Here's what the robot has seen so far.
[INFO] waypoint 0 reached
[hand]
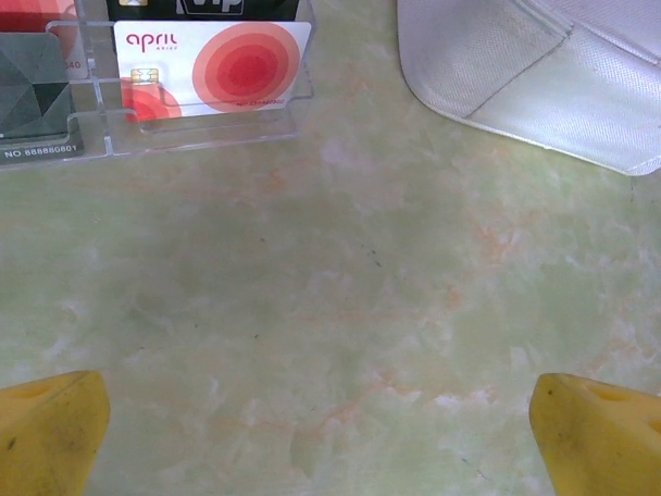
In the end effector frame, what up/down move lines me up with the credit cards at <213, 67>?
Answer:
up 4.4 centimetres
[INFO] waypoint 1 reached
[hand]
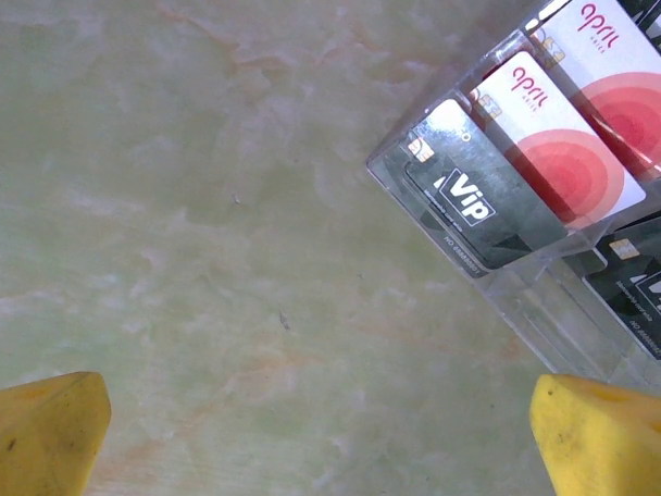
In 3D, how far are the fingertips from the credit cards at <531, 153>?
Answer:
15.6 centimetres
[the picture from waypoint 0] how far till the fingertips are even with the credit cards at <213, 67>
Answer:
14.0 centimetres
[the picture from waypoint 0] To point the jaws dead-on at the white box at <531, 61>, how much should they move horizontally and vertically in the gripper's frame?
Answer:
right 11.5 centimetres; up 4.2 centimetres
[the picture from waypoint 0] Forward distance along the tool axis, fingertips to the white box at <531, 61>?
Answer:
18.2 centimetres
